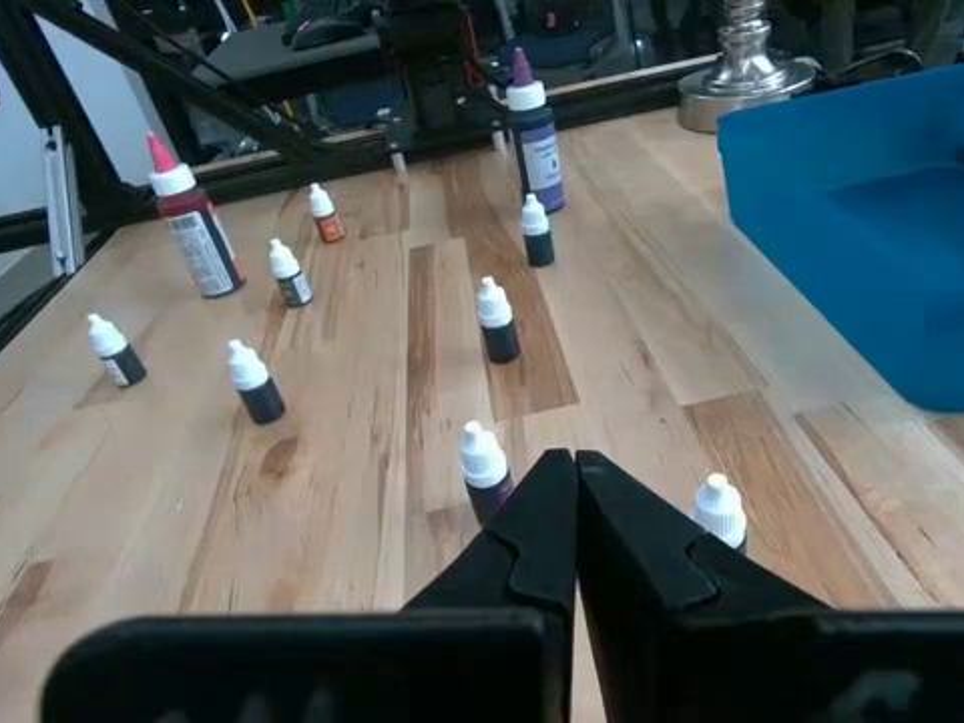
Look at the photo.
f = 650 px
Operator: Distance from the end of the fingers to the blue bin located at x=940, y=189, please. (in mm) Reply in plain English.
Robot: About 440 mm straight-line.
